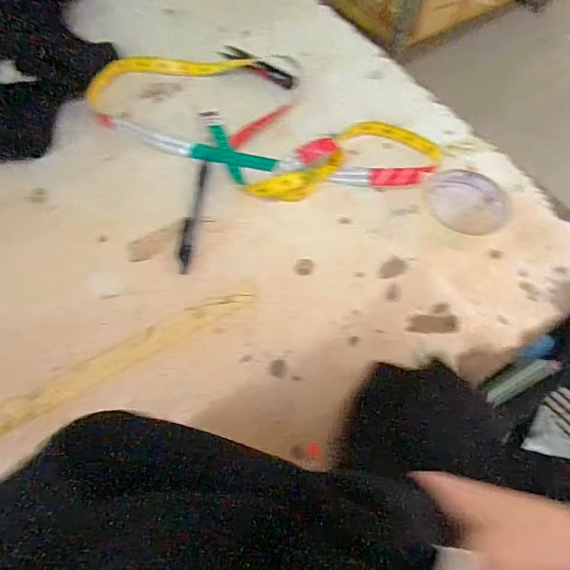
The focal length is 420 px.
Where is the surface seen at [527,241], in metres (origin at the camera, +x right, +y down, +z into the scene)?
(0.239, -0.042, 0.416)

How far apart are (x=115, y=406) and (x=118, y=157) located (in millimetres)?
273

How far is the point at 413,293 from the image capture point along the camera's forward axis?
392mm

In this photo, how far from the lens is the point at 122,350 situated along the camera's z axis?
0.359 m

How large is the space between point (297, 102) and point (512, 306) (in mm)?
332

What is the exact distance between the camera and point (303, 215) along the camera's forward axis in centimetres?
42.6

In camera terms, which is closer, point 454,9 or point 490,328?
point 490,328

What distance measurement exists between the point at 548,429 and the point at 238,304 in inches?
32.99

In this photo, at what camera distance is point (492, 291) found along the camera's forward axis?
0.395 meters

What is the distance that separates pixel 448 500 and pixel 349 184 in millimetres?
312

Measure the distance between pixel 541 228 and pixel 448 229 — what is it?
0.312 ft

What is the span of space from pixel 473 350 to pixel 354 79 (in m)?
0.357

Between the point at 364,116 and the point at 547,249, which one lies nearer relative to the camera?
the point at 547,249

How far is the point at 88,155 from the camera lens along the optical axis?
1.502 ft

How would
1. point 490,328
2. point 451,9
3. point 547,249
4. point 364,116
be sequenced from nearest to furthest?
point 490,328, point 547,249, point 364,116, point 451,9

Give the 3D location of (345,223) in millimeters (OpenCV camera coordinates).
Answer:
(61, -62, 427)

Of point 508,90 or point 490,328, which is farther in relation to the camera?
point 508,90

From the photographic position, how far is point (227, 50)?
1.818ft

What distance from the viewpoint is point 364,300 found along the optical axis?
1.273 ft

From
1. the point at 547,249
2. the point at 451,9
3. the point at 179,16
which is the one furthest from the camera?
the point at 451,9

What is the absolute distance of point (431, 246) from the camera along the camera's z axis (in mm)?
411

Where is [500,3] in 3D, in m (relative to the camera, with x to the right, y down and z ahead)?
(0.788, -1.029, 1.542)

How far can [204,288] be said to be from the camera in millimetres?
387
